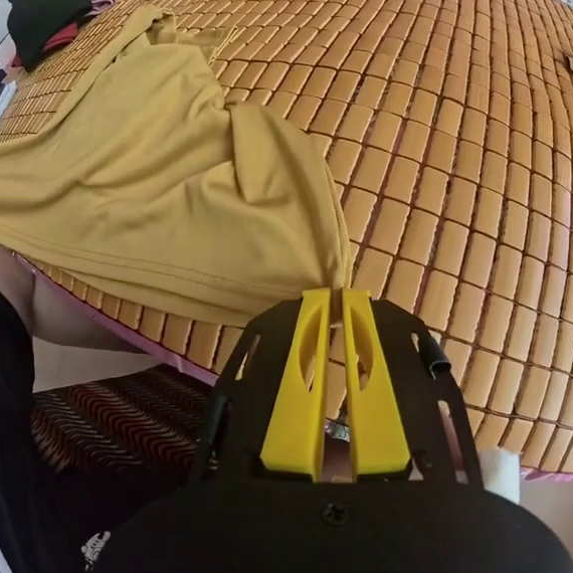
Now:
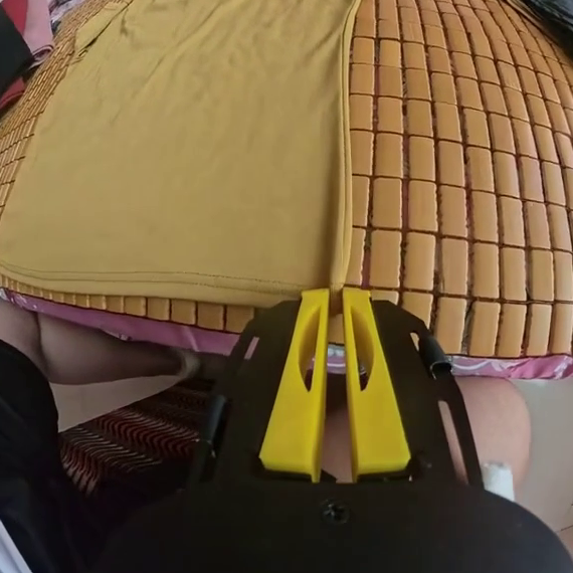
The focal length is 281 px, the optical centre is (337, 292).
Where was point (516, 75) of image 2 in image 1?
[570, 172]
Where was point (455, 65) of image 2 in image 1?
[512, 147]
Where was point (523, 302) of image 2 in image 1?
[507, 415]
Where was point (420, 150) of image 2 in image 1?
[452, 238]
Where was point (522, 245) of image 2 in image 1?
[523, 361]
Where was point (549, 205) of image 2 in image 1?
[562, 322]
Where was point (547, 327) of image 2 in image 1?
[523, 440]
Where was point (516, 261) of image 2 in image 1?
[513, 377]
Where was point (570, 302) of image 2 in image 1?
[552, 421]
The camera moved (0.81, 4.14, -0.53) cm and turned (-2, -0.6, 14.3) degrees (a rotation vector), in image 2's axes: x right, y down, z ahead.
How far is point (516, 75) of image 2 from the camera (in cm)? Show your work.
In image 1: (570, 172)
Lens distortion: too large to triangulate
Depth ≈ 18.8 cm
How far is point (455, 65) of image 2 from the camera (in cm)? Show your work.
In image 1: (512, 147)
Lens distortion: too large to triangulate
Depth ≈ 19.2 cm
